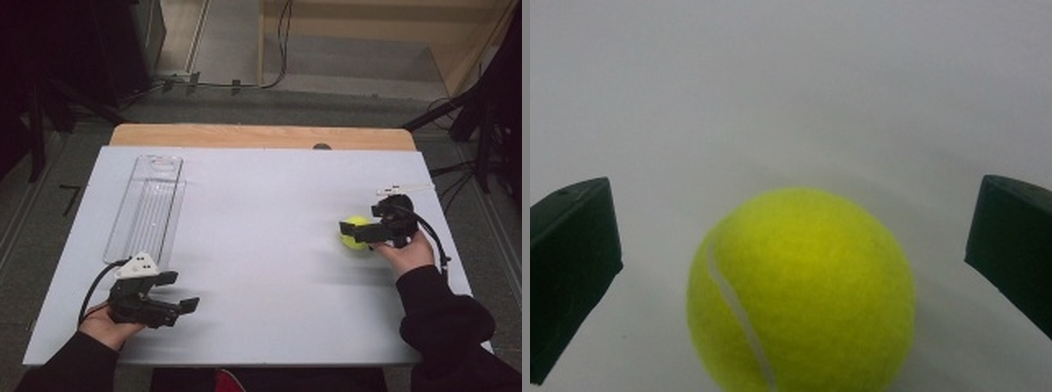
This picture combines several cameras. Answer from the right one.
Less than 6 cm between the lens and the spot at pixel (x=734, y=271)? True or false?

false

I need to know which of the spot at pixel (x=842, y=74) and the spot at pixel (x=687, y=226) is farther from the camera. Use a full sentence.

Of the spot at pixel (x=842, y=74) and the spot at pixel (x=687, y=226), the one sitting further away is the spot at pixel (x=842, y=74).

Tell me how far into the scene the ball at (x=801, y=286) sits, measured from the camera. Report lengths in centimeters. Tell me briefly.

The depth of the ball at (x=801, y=286) is 8.2 cm.

Can you estimate how far the ball at (x=801, y=286) is from the spot at pixel (x=687, y=226)? Report lengths in centimeters. Use a full sentence.

Measured point to point, the spot at pixel (x=687, y=226) and the ball at (x=801, y=286) are 9.7 cm apart.

